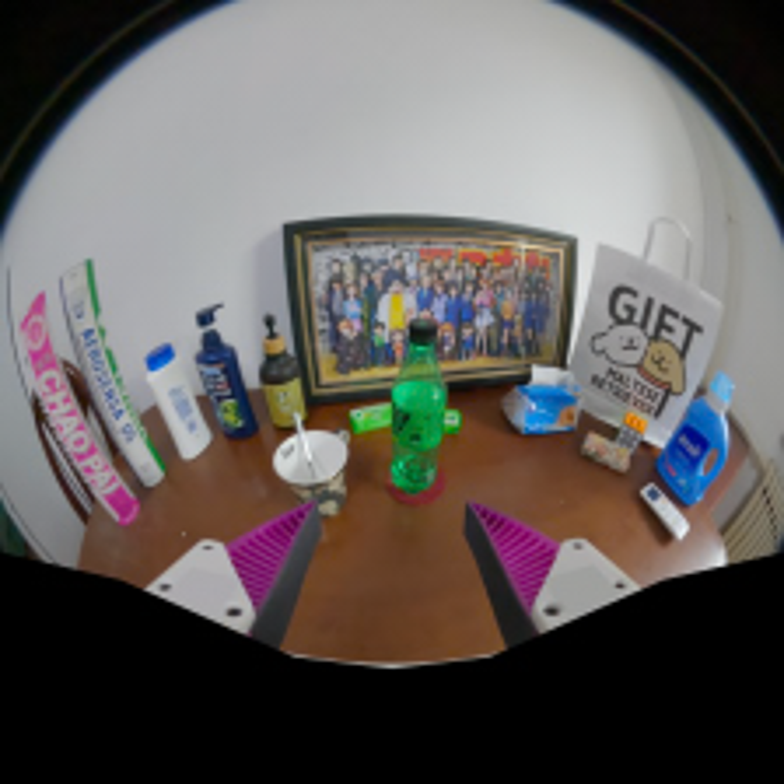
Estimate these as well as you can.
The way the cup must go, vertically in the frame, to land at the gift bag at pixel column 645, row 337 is up.
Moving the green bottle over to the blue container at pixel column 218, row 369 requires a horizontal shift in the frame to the left.
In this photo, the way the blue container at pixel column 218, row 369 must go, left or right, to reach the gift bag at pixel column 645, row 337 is right.
